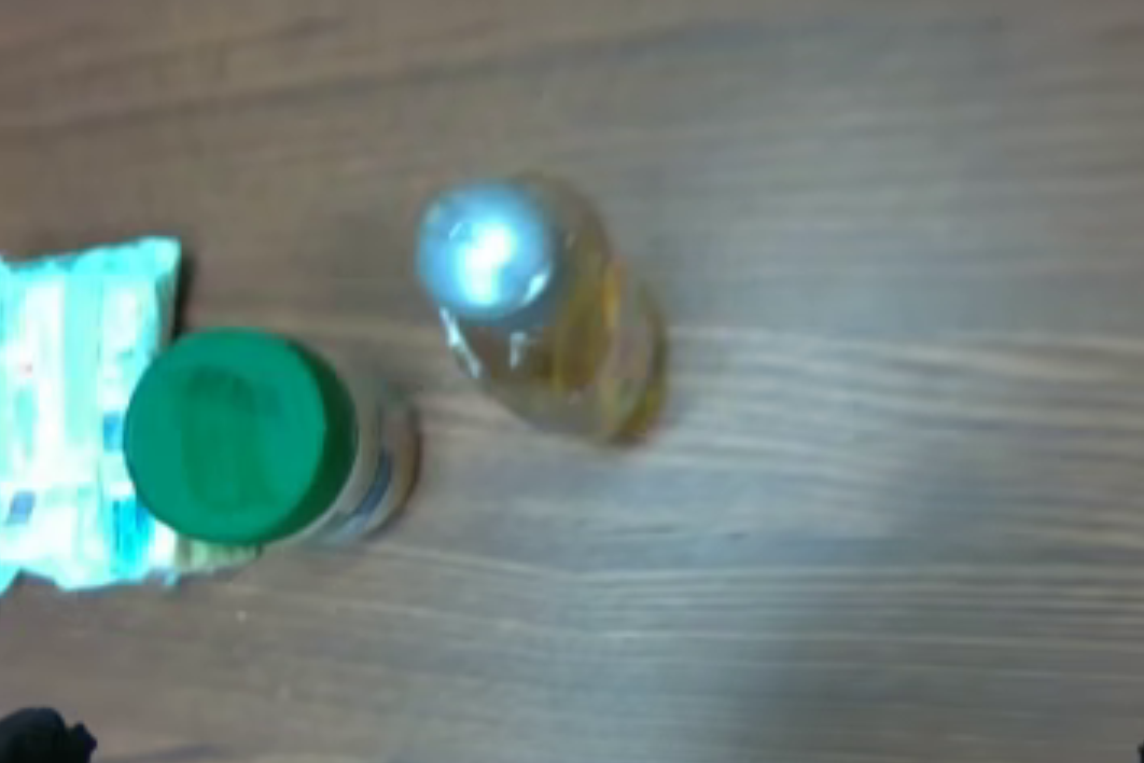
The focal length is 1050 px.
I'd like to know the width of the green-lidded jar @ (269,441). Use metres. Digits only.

0.061

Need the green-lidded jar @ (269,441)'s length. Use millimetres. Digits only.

94

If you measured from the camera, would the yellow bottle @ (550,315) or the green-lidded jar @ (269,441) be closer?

yellow bottle

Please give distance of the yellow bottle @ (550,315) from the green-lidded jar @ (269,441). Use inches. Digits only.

4.5

